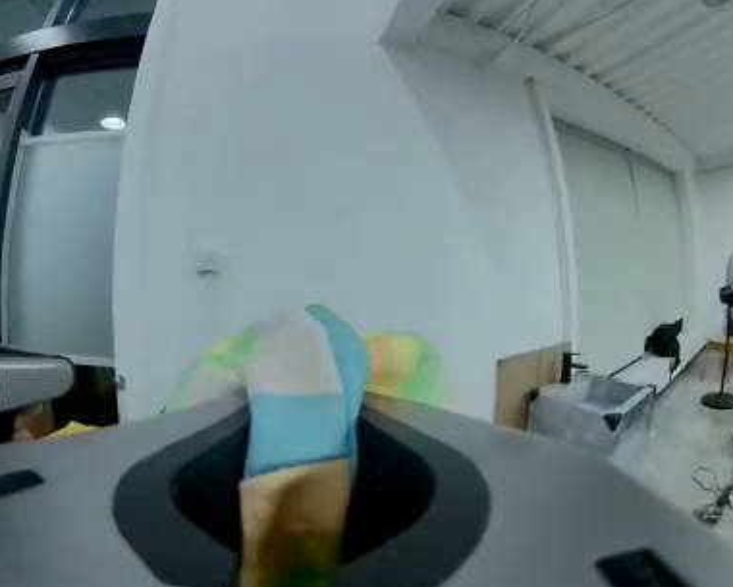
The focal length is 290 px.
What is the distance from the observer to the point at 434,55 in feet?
4.370

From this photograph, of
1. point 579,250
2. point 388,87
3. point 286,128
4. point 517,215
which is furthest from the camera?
point 579,250

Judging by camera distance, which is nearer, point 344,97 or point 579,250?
point 344,97

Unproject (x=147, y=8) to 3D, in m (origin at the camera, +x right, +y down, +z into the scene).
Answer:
(-1.209, -1.632, 0.897)

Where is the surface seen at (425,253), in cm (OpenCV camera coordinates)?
(26.7, -17.4, 131.6)

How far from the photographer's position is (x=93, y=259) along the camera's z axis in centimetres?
104.8

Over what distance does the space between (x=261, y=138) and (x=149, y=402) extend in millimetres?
1146

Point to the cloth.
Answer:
[288,501]

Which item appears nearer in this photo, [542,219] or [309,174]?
[309,174]

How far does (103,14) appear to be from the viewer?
0.795 m

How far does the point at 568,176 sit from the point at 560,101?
0.575 meters

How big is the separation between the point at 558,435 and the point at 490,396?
402 mm

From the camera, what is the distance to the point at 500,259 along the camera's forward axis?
1495 mm

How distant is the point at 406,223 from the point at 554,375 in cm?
126.7

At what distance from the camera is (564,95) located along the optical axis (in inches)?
67.90

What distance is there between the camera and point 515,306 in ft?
5.080

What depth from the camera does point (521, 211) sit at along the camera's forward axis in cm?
156.0

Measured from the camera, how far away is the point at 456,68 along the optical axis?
1386 mm
